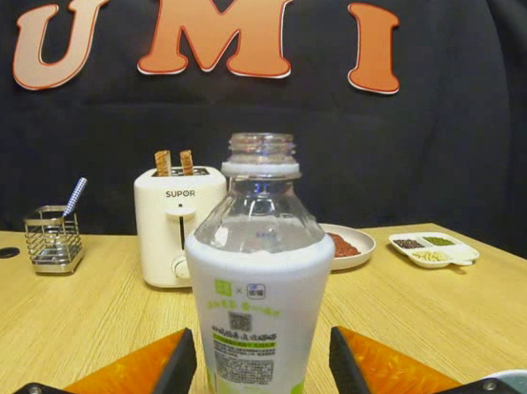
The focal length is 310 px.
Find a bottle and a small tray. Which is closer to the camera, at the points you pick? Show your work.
Bottle: pixel (261, 249), depth: about 9.6 cm
Small tray: pixel (460, 254), depth: about 47.6 cm
Comparison: 9.6 < 47.6
Answer: bottle
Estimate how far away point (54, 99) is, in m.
0.557
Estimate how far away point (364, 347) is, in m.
0.117
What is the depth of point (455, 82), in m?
0.774
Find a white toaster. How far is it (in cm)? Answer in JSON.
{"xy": [176, 199], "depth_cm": 34.5}
